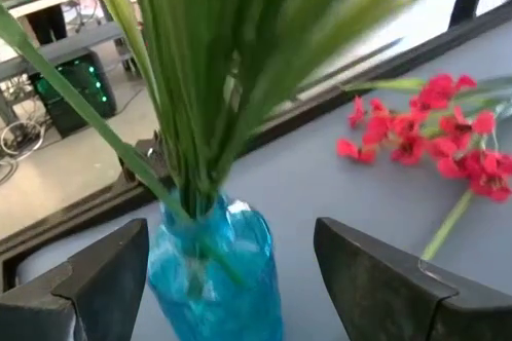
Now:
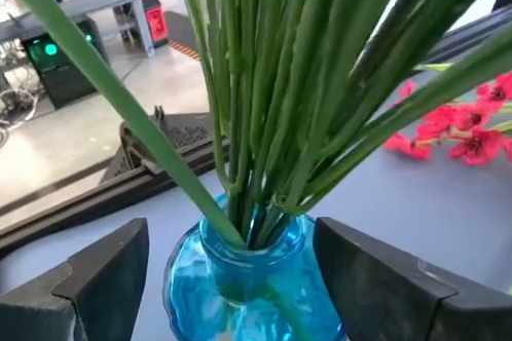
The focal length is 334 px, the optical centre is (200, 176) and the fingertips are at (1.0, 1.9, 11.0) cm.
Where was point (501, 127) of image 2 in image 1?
[424, 133]
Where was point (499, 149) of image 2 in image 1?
[424, 150]
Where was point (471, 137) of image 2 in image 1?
[403, 141]
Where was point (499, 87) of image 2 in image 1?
[423, 99]
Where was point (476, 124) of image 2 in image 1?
[411, 131]
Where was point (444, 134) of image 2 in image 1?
[384, 140]
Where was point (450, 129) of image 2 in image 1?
[387, 136]
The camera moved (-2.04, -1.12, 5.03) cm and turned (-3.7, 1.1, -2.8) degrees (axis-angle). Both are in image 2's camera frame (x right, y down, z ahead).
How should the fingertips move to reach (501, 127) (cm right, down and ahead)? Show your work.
Match in image 1: (424, 133)
Lens distortion: small
Without the rotation = (424, 133) rotated by (3.7, -1.1, 2.8) degrees = (419, 122)
Disparity in x = 419 - 501 = -82 px
Pixels from centre = 419 - 200 = 219 px
Depth = (focal length * move right - pixels from centre * move ahead) / disparity = (334 * (-2.04) - 219 * 5.03) / (-82) = (-681.36 - 1101.57) / (-82) = -1782.93 / (-82) = 21.7 cm
Right of the camera: about 19.8 cm
Down from the camera: about -3.2 cm
Offset = (right, down, depth) - fingertips = (19.8, -3.2, 21.7) - (1.0, 1.9, 11.0) = (18.8, -5.1, 10.7) cm
Would the fingertips close on that exact spot? no
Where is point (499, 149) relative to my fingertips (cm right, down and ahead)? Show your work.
Match in image 1: (424, 150)
Lens distortion: small
Without the rotation = (424, 150) rotated by (3.7, -1.1, 2.8) degrees = (418, 139)
Disparity in x = 418 - 499 = -81 px
Pixels from centre = 418 - 200 = 218 px
Depth = (focal length * move right - pixels from centre * move ahead) / disparity = (334 * (-2.04) - 218 * 5.03) / (-81) = (-681.36 - 1096.54) / (-81) = -1777.9 / (-81) = 21.9 cm
Right of the camera: about 19.8 cm
Down from the camera: about -1.8 cm
Offset = (right, down, depth) - fingertips = (19.8, -1.8, 21.9) - (1.0, 1.9, 11.0) = (18.8, -3.7, 10.9) cm
Would the fingertips close on that exact spot? no
